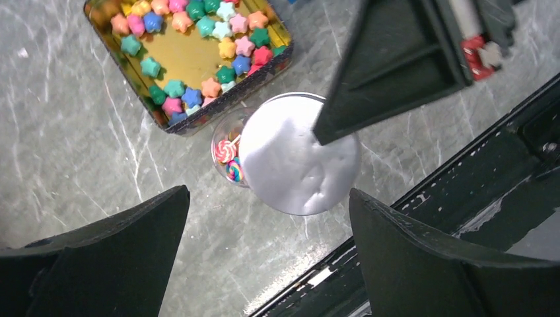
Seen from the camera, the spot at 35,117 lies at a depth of 0.354m.
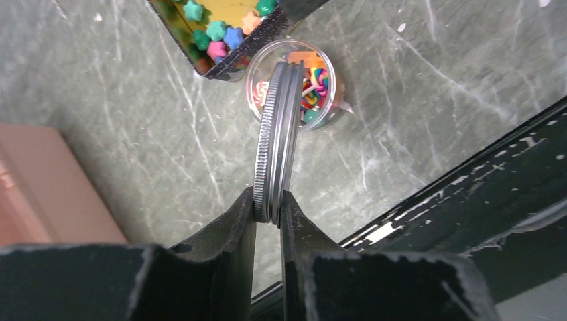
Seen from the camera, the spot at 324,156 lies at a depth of 0.315m.
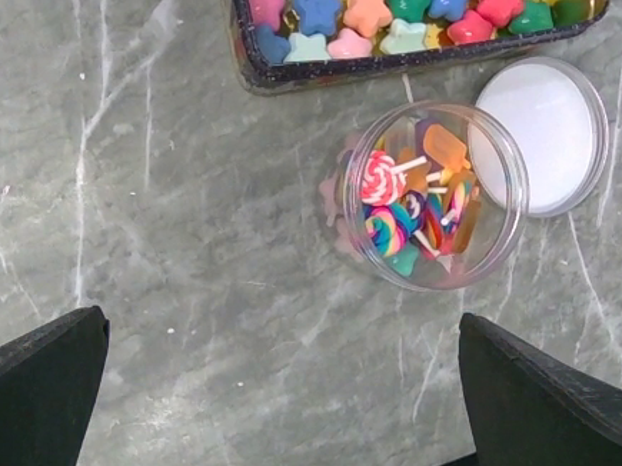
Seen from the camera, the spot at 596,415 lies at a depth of 0.084m.
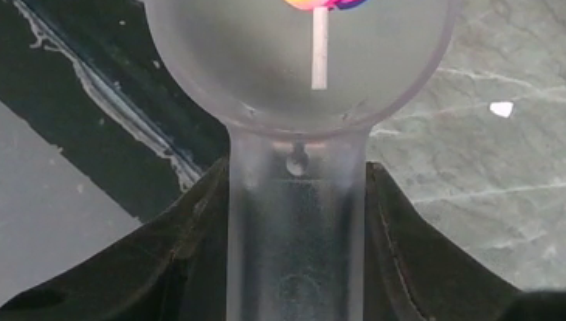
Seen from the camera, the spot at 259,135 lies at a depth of 0.128m.
